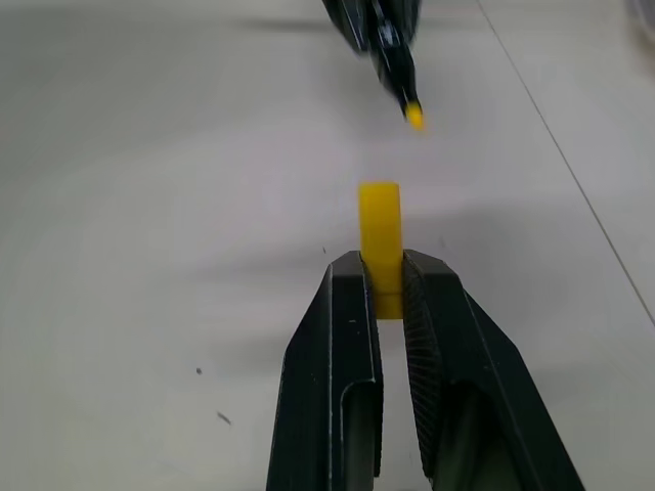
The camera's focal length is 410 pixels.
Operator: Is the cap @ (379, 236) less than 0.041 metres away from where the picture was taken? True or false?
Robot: False
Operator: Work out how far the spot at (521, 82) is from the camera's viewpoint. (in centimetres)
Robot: Approx. 28.9 centimetres
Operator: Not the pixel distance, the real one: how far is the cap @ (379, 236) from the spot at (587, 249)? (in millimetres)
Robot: Approx. 199 millimetres
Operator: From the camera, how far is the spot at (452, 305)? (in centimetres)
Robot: Approx. 7.0 centimetres
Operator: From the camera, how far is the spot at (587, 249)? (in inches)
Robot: Approx. 9.1 inches
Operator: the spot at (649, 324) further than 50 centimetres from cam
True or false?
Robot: False
